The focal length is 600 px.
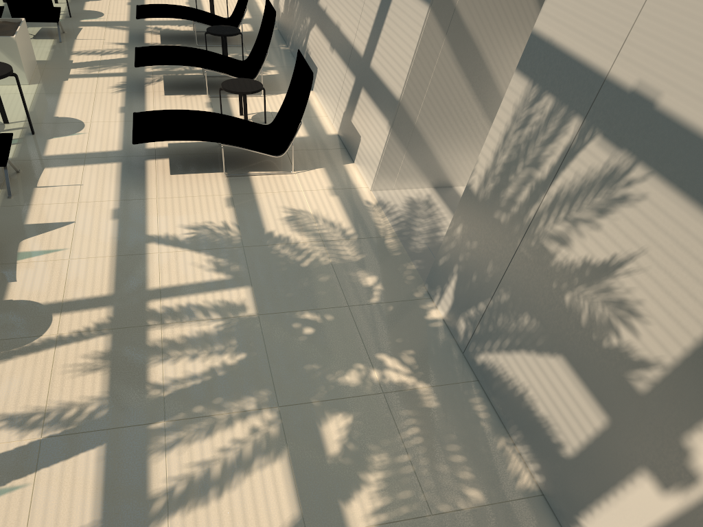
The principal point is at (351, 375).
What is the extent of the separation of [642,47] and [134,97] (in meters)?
7.60

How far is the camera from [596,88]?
3747mm

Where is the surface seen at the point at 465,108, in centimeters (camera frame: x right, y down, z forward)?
(128, -300, 672)

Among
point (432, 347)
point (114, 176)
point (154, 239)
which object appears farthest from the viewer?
point (114, 176)

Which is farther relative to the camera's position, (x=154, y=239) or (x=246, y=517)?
(x=154, y=239)

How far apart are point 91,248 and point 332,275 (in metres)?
2.37

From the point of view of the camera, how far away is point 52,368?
463cm

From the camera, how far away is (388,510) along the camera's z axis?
388cm

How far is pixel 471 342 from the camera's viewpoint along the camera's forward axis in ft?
16.2

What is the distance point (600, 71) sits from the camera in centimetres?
373

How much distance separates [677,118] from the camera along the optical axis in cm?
319

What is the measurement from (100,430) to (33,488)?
0.58m

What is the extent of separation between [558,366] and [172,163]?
5.50 metres

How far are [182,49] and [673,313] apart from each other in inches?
344

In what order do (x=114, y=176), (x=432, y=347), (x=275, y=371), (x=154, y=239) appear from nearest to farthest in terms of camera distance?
(x=275, y=371)
(x=432, y=347)
(x=154, y=239)
(x=114, y=176)

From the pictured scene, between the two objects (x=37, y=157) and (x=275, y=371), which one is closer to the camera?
(x=275, y=371)

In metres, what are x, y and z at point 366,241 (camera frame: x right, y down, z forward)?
(0.16, -1.41, 6.30)

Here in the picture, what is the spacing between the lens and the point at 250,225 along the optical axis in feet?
20.9

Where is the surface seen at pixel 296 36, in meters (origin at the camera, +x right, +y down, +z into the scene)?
(-0.97, -6.01, 10.61)

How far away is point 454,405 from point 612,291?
150cm

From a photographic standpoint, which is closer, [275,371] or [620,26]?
[620,26]

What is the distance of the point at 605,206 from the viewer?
11.9 ft

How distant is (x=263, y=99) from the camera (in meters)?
9.12
